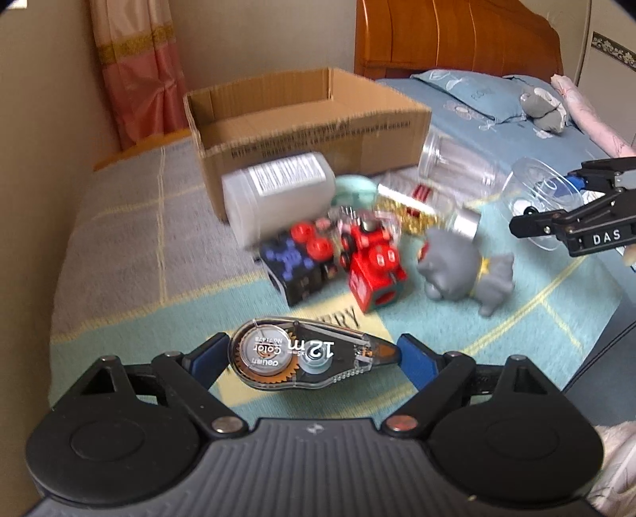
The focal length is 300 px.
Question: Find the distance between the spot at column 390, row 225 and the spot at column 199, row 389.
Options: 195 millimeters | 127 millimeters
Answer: 195 millimeters

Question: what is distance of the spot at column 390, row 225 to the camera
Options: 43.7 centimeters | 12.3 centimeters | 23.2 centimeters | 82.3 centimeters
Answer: 23.2 centimeters

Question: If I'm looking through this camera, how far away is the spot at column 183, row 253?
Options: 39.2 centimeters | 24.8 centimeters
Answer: 24.8 centimeters

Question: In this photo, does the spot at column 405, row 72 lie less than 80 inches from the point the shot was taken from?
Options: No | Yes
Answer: Yes

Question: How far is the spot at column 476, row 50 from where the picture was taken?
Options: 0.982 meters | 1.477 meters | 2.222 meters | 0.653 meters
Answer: 0.982 meters

